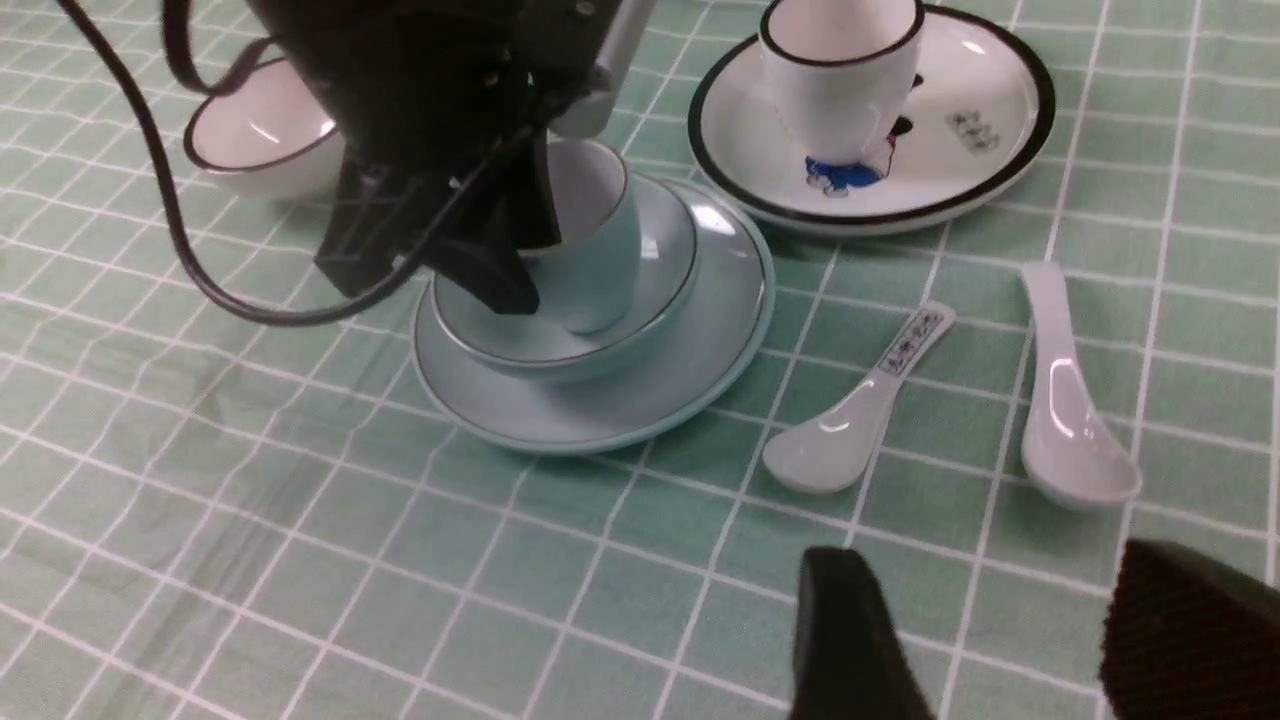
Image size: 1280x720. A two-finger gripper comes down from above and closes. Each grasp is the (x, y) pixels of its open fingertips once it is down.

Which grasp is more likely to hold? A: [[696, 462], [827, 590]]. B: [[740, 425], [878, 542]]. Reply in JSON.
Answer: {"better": "B", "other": "slips"}

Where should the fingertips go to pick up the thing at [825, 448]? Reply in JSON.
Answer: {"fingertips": [[806, 400], [908, 458]]}

